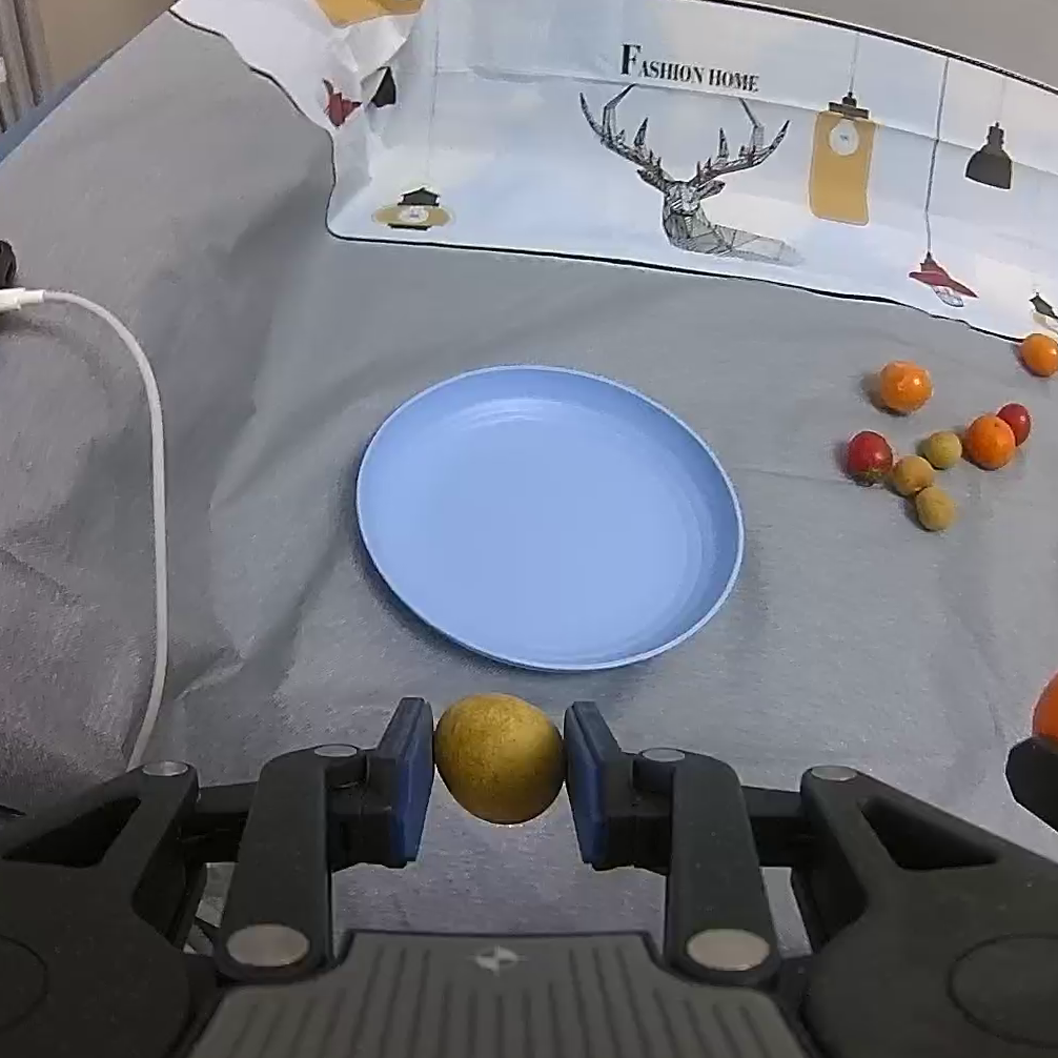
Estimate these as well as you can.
| 3D dist the light blue plate at [545, 516] to the small yellow fruit at [913, 474] (centimetres) | 24 |
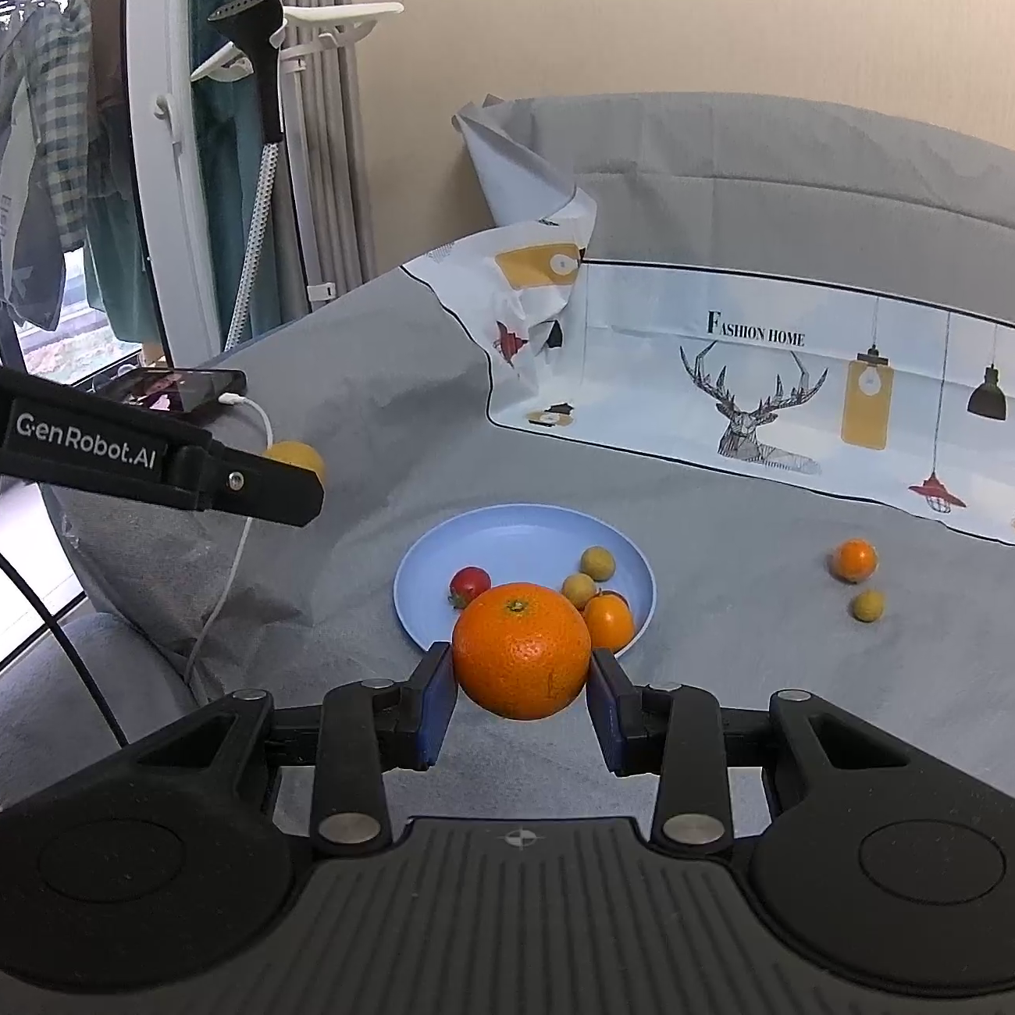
| 3D dist the light blue bowl at [535, 544] to the orange at [518, 642] (centimetres) | 37 |
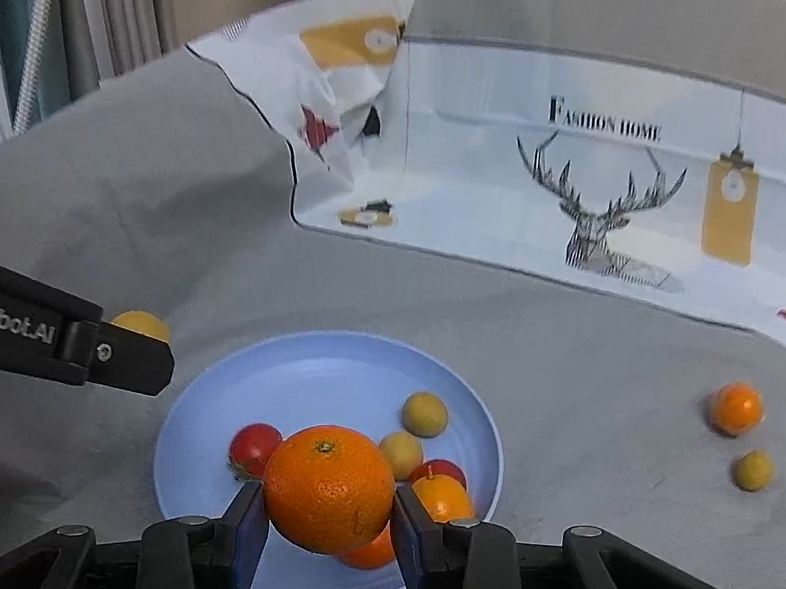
| 3D dist the orange at [325, 482] to the light blue bowl at [292, 382] (centimetres) | 24 |
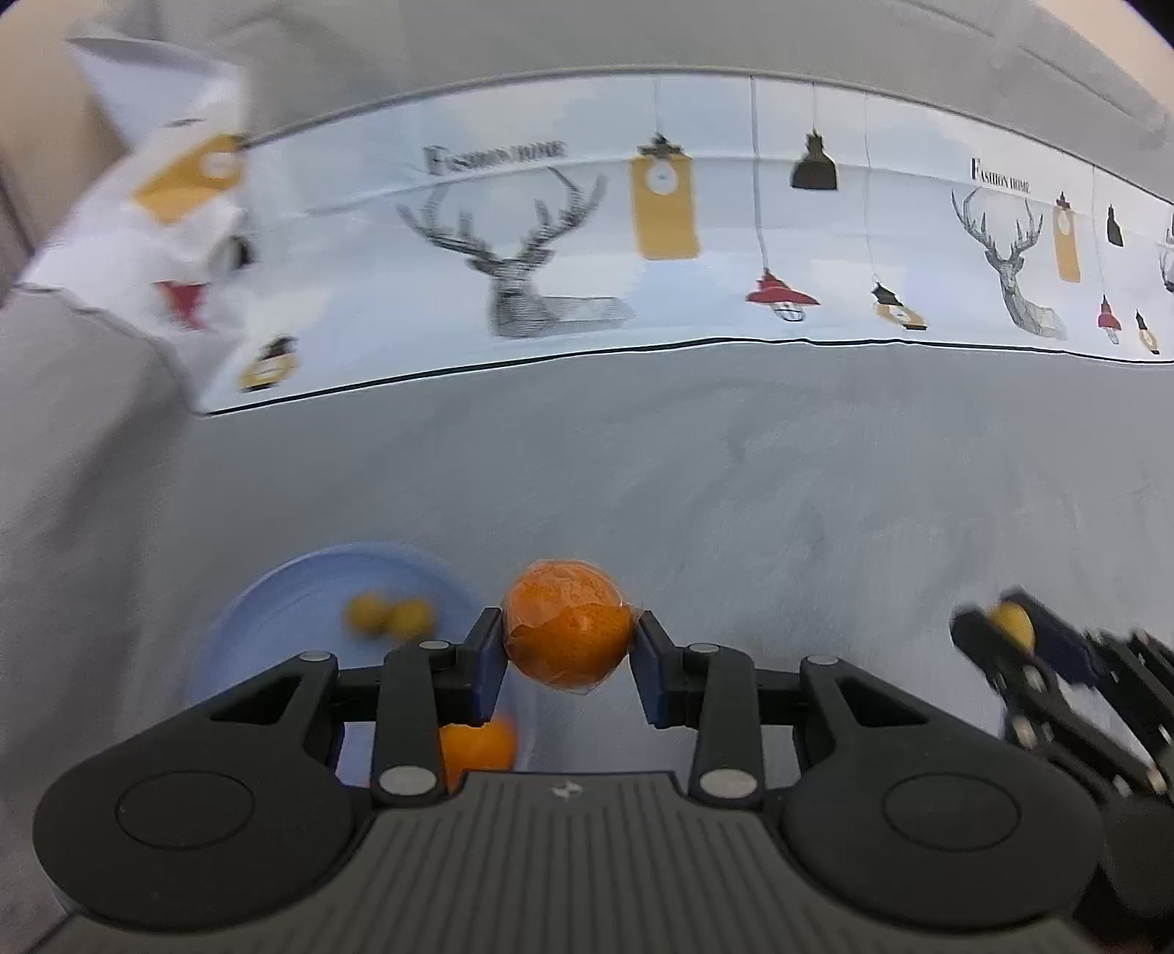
| 3D dist the blue plate at [291, 610] to the orange at [569, 621] (centimetres) | 23 |
